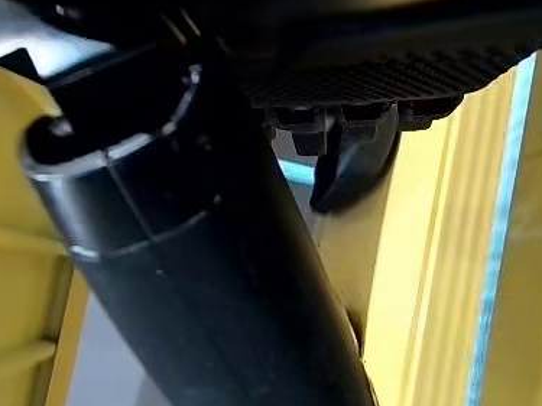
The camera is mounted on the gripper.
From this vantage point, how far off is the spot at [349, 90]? 7.4 centimeters.
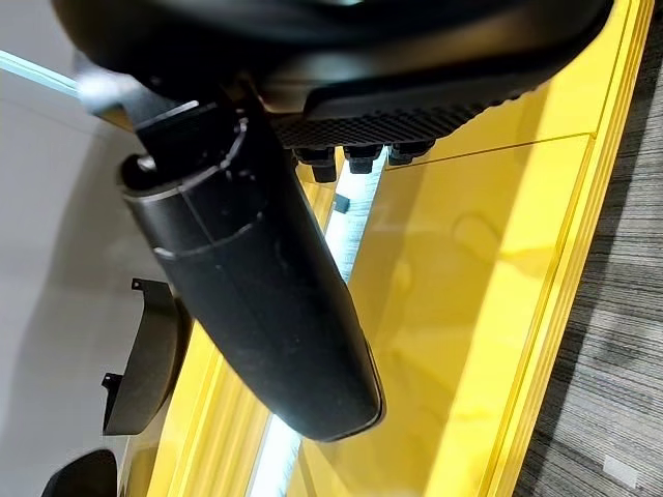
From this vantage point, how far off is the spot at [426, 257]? 55.4 centimeters.
